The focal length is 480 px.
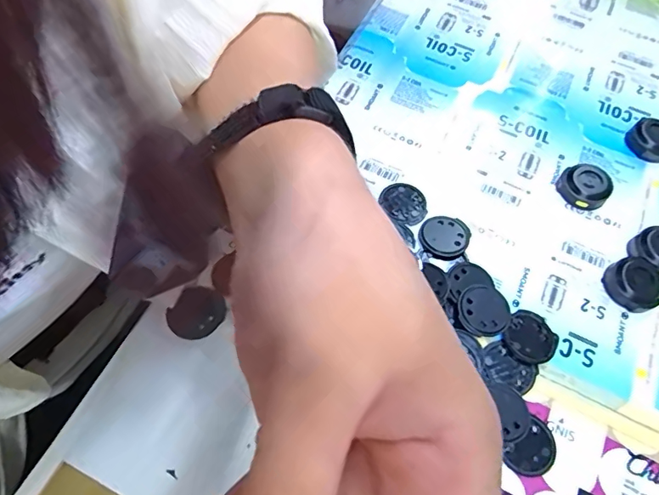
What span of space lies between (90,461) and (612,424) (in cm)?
26.2

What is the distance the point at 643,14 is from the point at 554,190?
22.0 cm

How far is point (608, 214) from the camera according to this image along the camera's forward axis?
31.0 cm

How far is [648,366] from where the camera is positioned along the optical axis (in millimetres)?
267

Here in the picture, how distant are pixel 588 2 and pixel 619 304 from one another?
0.930 feet

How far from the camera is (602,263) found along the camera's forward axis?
294 mm

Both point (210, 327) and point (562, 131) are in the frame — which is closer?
point (210, 327)

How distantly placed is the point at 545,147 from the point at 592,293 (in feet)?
0.35

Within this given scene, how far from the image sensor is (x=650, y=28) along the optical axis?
1.317ft

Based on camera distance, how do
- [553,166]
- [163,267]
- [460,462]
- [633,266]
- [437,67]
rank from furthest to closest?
[437,67], [553,166], [633,266], [163,267], [460,462]

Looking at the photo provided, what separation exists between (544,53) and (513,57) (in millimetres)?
31

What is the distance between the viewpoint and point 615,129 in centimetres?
35.0

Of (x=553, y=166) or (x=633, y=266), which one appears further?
(x=553, y=166)

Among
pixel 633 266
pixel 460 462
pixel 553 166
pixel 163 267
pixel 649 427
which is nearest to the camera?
pixel 460 462

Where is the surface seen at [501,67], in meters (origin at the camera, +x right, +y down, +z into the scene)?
(0.132, -0.138, 0.371)

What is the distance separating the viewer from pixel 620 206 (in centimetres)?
31.2

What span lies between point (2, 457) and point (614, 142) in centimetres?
43.3

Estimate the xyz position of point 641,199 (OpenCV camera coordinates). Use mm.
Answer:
(205, -32, 318)

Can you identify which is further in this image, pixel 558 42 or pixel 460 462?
pixel 558 42

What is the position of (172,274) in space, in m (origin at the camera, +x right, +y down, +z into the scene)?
(-0.057, 0.010, 0.173)

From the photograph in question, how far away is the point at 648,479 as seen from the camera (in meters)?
0.24

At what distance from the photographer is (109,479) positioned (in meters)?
0.23

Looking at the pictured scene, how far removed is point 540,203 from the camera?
1.037ft
